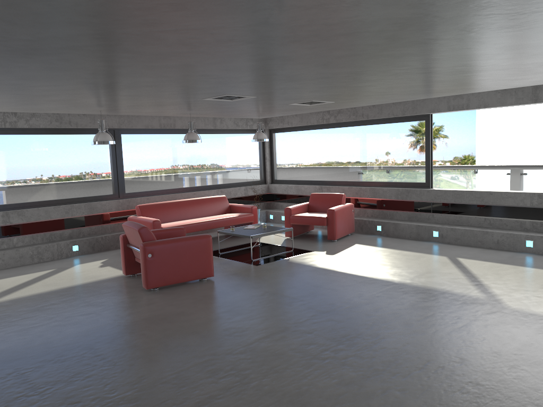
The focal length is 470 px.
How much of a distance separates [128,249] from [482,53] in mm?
5450

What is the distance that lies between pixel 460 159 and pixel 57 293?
882 inches

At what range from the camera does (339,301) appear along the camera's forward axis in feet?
18.7

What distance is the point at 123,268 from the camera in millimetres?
7223

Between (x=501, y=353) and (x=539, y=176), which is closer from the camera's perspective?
(x=501, y=353)

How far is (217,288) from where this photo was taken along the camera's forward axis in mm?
6448

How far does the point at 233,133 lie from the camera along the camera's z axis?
39.5 ft

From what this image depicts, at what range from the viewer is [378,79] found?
560 cm

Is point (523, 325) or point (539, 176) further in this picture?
point (539, 176)

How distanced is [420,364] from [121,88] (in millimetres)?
4314

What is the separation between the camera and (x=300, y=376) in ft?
12.6

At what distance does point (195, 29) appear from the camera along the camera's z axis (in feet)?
10.1

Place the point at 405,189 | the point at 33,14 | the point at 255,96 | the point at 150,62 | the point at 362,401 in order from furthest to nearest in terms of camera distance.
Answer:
1. the point at 405,189
2. the point at 255,96
3. the point at 150,62
4. the point at 362,401
5. the point at 33,14

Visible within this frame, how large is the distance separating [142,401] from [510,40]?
159 inches

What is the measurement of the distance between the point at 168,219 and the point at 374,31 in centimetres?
720

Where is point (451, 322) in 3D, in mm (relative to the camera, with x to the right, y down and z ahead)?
(1863, 1232, 4867)

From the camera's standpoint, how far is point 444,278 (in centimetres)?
649

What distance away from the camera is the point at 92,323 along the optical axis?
5.29 m

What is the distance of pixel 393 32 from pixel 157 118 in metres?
7.88

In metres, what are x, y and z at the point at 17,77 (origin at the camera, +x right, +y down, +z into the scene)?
(-2.43, -1.21, 4.50)

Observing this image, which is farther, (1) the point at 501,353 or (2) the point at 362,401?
(1) the point at 501,353

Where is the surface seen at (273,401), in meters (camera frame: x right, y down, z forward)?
(0.01, 1.46, 3.47)

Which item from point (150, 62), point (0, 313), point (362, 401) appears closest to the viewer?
point (362, 401)
